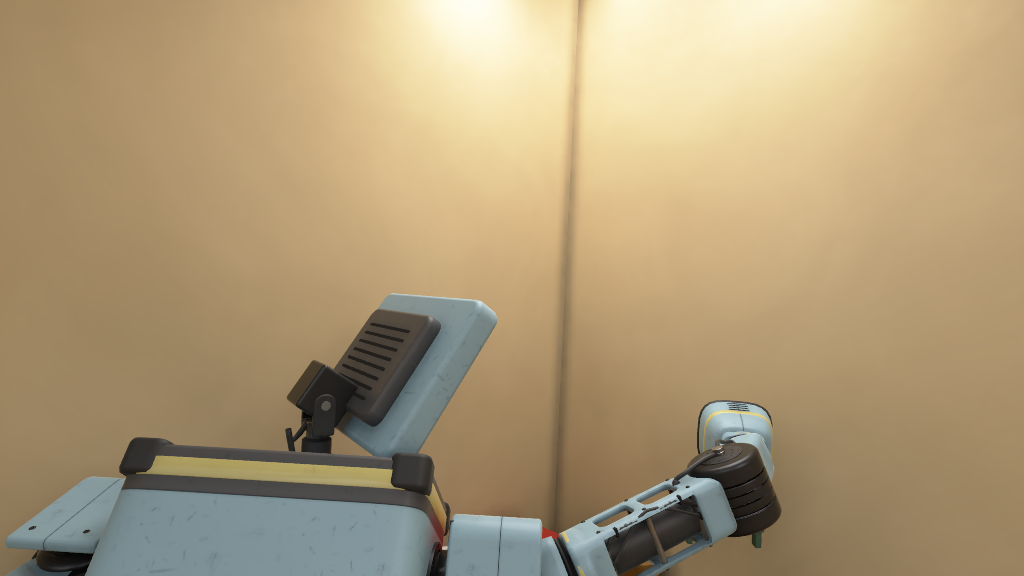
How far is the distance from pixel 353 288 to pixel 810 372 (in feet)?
2.79

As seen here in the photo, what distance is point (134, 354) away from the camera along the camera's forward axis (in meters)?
0.87

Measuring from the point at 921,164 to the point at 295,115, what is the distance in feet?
3.42

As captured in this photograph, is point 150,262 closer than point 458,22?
Yes

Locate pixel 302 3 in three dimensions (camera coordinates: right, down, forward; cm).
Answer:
(-36.4, -49.4, 102.8)

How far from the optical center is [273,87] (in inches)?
39.32

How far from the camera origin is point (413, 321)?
0.78 meters

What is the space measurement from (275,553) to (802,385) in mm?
909

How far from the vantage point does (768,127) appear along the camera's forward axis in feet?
3.74

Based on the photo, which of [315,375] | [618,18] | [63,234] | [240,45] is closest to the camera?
[315,375]

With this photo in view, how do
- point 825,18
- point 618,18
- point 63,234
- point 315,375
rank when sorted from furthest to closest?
1. point 618,18
2. point 825,18
3. point 63,234
4. point 315,375

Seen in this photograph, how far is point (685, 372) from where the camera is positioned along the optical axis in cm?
125.1

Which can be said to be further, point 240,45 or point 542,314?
point 542,314

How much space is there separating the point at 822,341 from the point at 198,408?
1.06 metres

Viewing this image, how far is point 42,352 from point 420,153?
0.70 meters

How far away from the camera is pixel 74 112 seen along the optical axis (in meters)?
0.82

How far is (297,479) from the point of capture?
0.64 metres

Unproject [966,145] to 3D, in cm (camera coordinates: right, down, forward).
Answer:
(70.0, -22.0, 91.3)

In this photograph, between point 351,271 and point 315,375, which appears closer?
point 315,375

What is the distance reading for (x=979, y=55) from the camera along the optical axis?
90.5 centimetres

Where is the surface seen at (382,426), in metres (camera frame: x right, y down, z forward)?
(-0.155, 0.166, 0.711)

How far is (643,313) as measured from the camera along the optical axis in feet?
4.37

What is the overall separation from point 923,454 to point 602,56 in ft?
3.49
